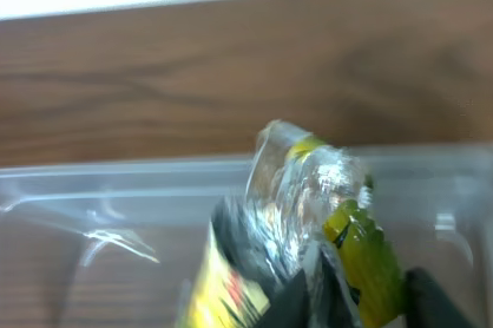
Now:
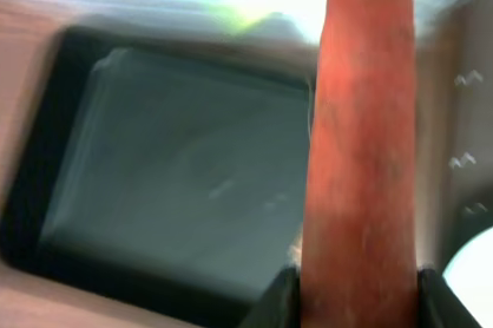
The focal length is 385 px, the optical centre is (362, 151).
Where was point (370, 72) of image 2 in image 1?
moved
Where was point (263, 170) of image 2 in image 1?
out of view
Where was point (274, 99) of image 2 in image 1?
out of view
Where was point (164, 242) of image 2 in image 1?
out of view
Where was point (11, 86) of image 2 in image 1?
out of view
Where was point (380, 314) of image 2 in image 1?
moved
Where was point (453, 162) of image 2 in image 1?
out of view
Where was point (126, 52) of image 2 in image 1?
out of view
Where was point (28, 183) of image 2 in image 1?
out of view
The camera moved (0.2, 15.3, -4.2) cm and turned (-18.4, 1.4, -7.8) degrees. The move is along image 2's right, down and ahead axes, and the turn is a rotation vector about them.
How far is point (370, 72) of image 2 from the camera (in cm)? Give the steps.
Same point in image 1: it moved, so can't triangulate
Depth ≈ 8.6 cm
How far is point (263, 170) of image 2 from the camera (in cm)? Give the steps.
Same point in image 1: out of view, so can't triangulate
Depth ≈ 29.7 cm
